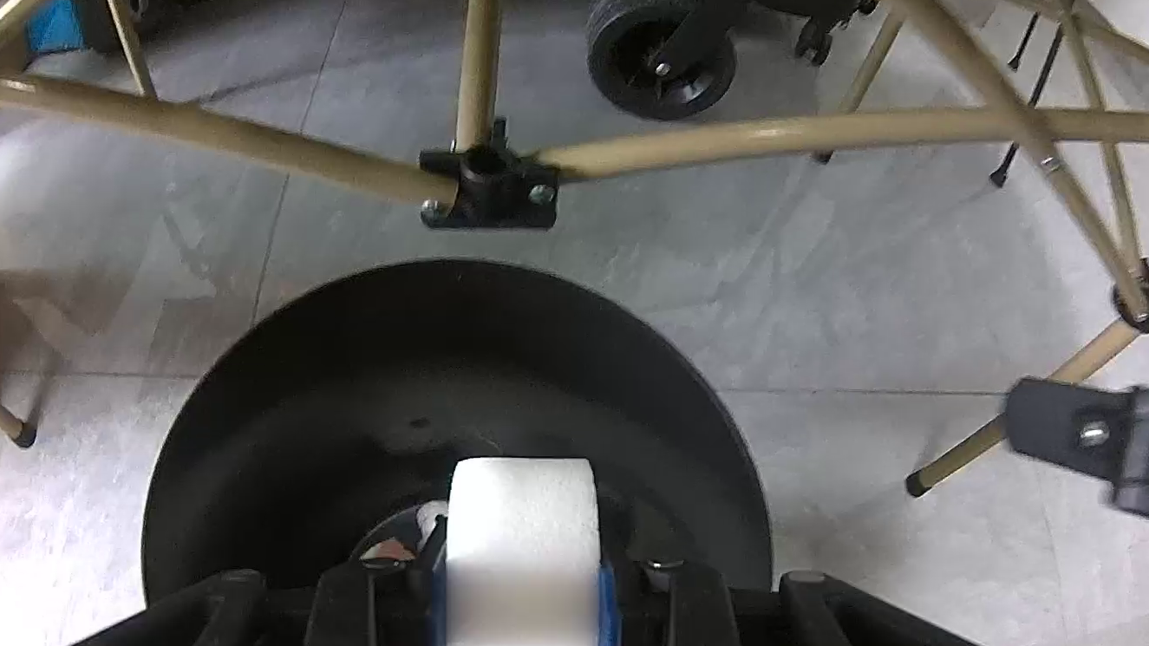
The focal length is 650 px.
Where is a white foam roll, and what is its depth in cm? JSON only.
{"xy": [521, 518], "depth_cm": 11.9}
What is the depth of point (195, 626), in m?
0.08
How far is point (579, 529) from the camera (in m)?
0.12
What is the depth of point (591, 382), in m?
0.29
